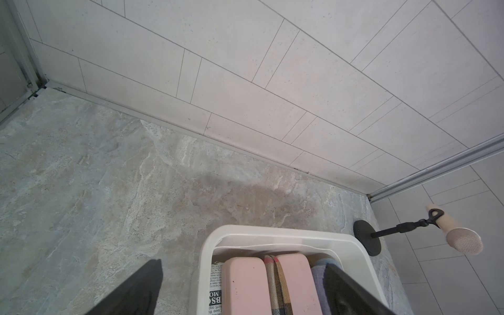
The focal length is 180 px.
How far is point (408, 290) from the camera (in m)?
0.579
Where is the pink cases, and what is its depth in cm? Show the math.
Position in the image: (245, 283)
Edges: (221, 286), (267, 286)
Apparent size = 267 − 221 = 46 px
Real size ≈ 6.8 cm
Distance from the camera = focal length × real size ÷ apparent size = 180 × 6.8 ÷ 46 = 26.6 cm
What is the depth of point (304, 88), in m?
0.423
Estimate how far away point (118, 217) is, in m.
0.333
